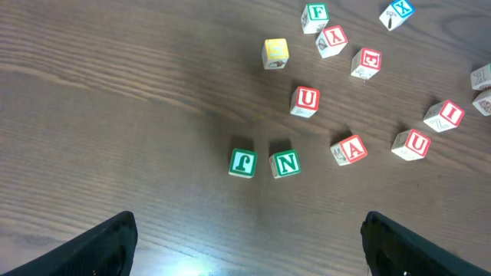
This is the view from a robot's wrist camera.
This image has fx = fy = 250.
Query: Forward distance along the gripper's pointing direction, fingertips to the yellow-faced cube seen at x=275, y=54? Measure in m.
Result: 0.293 m
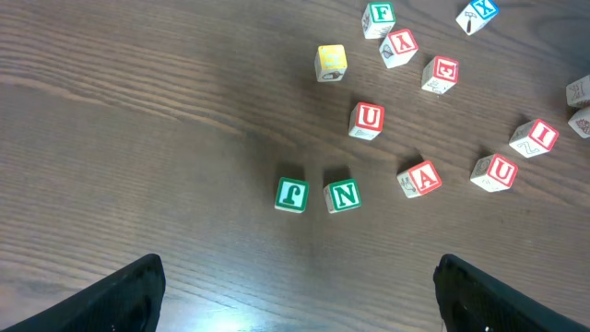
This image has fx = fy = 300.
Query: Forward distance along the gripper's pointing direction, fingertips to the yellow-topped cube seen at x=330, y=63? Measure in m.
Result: 0.288 m
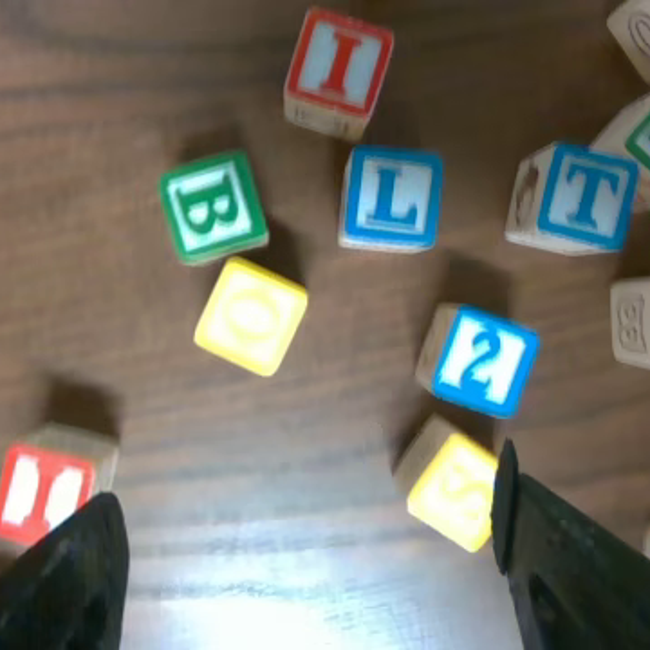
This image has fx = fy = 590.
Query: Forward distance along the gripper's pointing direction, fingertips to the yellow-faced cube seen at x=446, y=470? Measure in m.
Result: 0.086 m
